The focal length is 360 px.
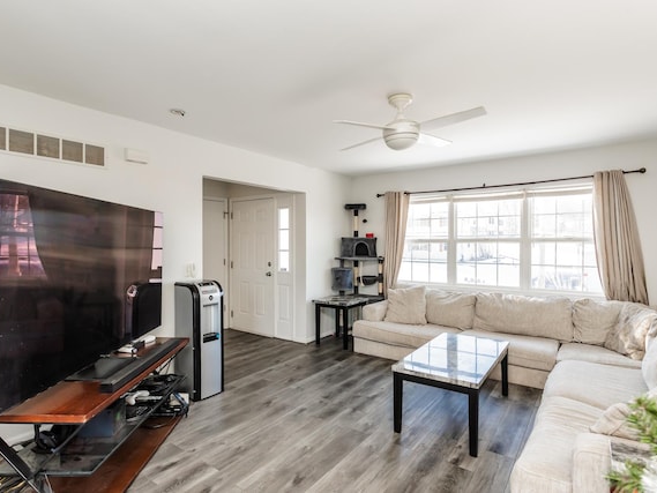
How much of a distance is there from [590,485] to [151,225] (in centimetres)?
303

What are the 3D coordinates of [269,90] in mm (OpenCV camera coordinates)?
(-406, -1069, 2444)

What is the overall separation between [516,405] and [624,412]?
5.52 feet

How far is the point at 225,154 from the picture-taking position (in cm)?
378

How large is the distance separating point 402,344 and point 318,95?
2.84 m

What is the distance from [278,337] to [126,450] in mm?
2871

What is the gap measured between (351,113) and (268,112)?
0.67 m

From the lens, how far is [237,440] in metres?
2.49

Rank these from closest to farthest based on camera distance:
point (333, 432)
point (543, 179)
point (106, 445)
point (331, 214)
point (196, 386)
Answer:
point (106, 445) < point (333, 432) < point (196, 386) < point (543, 179) < point (331, 214)

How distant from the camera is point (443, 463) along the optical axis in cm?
225

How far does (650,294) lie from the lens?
12.2 feet

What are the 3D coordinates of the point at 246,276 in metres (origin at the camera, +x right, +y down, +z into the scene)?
(-1.26, 0.46, 5.45)

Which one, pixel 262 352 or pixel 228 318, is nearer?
pixel 262 352

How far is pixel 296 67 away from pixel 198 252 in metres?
2.13

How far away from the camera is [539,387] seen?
3350 mm

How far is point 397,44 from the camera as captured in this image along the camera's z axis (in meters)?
1.88

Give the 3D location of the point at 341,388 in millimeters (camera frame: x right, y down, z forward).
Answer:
(118, 1349, 3390)

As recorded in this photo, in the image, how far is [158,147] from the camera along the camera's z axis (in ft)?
10.5

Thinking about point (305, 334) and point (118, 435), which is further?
point (305, 334)

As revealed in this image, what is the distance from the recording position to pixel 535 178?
4312mm

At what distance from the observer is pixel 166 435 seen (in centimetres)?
250

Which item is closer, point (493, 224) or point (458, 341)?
point (458, 341)

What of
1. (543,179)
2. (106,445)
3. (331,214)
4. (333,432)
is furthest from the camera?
(331,214)
